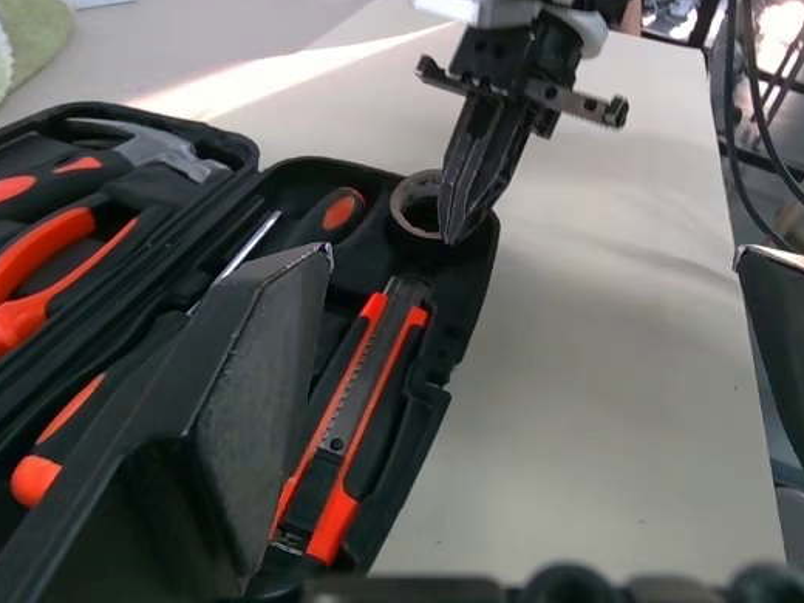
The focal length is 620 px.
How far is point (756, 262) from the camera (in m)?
0.100
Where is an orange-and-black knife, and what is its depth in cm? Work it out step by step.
Pixel: (354, 432)
Edges: (327, 404), (393, 430)
Apparent span = √((393 − 327)² + (430 − 404)²) = 71 px
Physical span ≈ 2.6 cm
Distance from the camera = focal length × physical span ÷ apparent span = 620 × 2.6 ÷ 71 = 22.7 cm
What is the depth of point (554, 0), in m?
0.228
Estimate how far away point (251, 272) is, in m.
0.083
